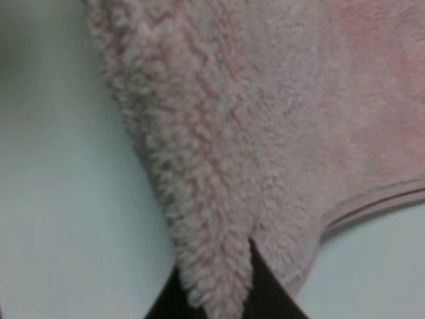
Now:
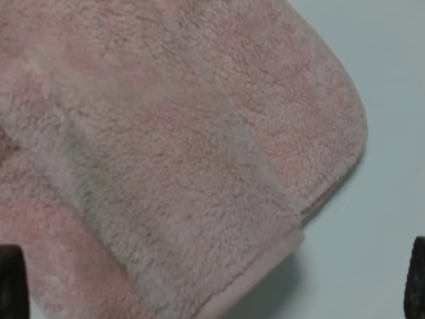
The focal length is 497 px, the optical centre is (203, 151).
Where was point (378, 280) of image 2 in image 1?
out of view
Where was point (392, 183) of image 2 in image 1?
out of view
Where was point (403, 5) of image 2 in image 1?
out of view
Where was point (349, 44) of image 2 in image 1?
out of view
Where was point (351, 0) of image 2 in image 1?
out of view
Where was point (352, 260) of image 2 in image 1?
out of view
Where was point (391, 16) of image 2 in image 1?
out of view
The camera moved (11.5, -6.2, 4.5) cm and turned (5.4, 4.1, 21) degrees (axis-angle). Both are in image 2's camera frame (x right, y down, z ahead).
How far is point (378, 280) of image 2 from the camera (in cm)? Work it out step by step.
In image 1: out of view, so can't triangulate
Depth by eye ≈ 23.6 cm
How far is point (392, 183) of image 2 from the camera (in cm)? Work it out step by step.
In image 1: out of view, so can't triangulate
Depth by eye ≈ 23.7 cm
